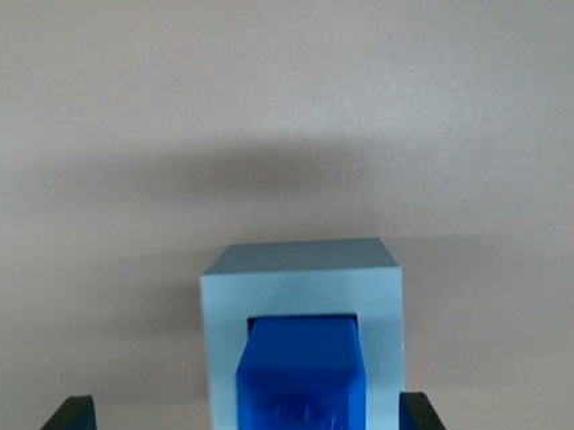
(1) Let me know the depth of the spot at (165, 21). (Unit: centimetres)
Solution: 30.8
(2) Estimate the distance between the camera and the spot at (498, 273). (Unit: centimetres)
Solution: 31.3
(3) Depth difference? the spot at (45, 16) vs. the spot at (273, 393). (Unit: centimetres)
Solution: 12.6
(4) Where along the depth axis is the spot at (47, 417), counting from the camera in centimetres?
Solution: 34.0
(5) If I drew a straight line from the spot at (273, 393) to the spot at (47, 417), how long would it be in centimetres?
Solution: 23.0
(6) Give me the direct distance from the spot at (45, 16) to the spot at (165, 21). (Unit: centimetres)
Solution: 7.5
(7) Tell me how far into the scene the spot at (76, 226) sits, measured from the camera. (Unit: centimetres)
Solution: 32.4
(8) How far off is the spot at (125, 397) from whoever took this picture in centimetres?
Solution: 33.5
